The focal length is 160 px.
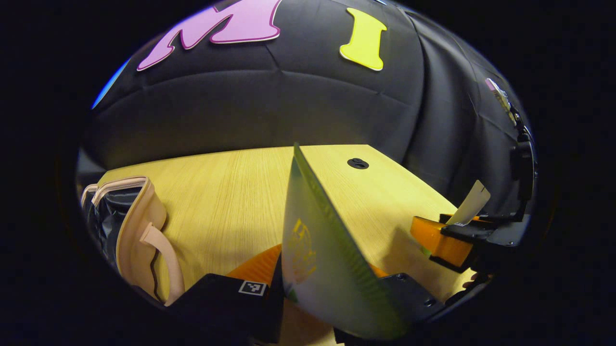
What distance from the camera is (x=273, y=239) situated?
18.4 cm

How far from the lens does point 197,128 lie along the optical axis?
0.985 feet

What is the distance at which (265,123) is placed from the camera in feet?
1.129

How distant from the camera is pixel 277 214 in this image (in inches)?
8.83

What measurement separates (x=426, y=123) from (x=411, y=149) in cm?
15.5

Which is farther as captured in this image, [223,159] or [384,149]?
[384,149]

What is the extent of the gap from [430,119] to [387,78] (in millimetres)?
270

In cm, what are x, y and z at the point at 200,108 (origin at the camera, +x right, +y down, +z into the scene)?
(-25.3, -18.2, 26.7)

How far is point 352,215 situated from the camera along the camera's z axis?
238 mm

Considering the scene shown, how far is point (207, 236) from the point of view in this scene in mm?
167

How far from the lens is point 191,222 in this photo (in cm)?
17.9

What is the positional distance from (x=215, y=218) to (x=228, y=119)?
0.265 meters

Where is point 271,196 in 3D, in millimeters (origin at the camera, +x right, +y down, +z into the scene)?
(-62, 41, 256)

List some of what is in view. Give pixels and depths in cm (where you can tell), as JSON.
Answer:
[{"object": "light wooden table", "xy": [226, 192], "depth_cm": 24.9}, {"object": "pale tube", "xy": [471, 201]}, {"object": "beige suitcase", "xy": [139, 226]}, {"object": "flat green tube", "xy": [313, 255]}]

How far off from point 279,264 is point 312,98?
0.375 meters

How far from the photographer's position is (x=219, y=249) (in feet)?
0.510

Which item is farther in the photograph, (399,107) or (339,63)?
(399,107)
